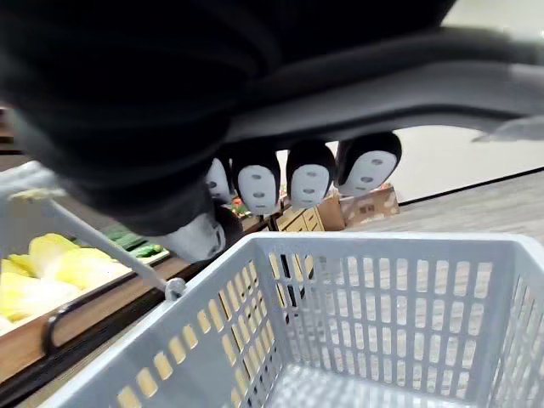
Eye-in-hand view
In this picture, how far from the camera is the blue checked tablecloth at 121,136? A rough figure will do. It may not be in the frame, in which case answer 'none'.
none
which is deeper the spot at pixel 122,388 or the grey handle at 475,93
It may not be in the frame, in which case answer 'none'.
The spot at pixel 122,388 is the farther one.
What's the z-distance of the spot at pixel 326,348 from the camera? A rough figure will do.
Roughly 33 centimeters.
